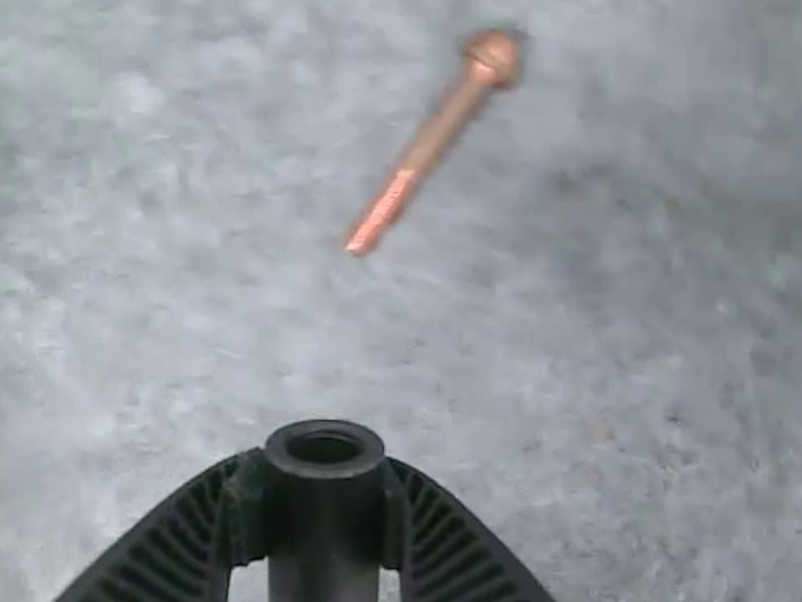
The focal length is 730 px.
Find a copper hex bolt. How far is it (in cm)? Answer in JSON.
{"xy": [490, 65], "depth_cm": 21.2}
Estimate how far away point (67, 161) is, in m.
0.235
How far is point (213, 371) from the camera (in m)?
0.241
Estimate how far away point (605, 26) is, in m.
0.223
